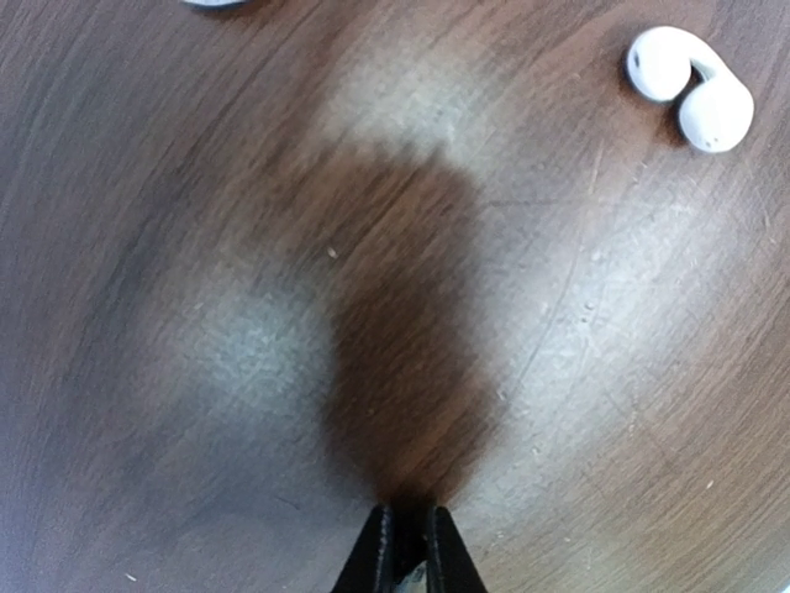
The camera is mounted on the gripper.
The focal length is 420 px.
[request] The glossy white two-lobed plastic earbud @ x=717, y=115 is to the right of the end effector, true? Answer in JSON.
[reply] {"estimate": true}
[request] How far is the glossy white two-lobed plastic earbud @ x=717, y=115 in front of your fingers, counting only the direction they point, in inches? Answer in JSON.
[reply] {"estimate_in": 0.2}
